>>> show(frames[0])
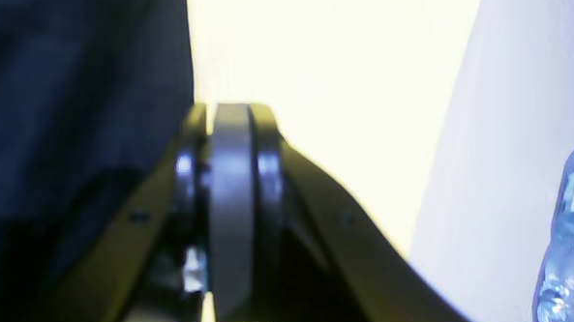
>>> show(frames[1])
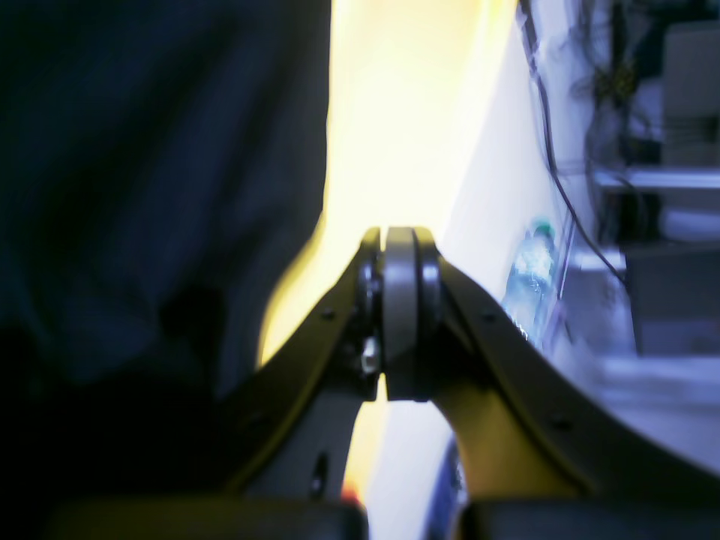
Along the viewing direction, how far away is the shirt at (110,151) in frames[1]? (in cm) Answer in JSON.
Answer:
{"value_cm": 19.1}
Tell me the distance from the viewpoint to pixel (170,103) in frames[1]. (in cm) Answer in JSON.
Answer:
{"value_cm": 20.7}
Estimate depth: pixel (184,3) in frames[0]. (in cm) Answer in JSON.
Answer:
{"value_cm": 22.6}
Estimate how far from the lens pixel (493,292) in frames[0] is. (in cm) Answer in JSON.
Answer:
{"value_cm": 42.6}
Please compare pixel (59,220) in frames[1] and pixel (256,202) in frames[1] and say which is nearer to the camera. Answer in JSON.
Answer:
{"value": "pixel (59,220) in frames[1]"}
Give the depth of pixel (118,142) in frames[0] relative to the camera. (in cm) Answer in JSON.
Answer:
{"value_cm": 20.6}
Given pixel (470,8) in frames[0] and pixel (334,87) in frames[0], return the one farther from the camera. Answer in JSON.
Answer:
{"value": "pixel (470,8) in frames[0]"}
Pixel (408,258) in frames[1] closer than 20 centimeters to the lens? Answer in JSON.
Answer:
{"value": true}
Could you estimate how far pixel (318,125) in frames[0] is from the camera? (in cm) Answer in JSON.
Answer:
{"value_cm": 28.7}
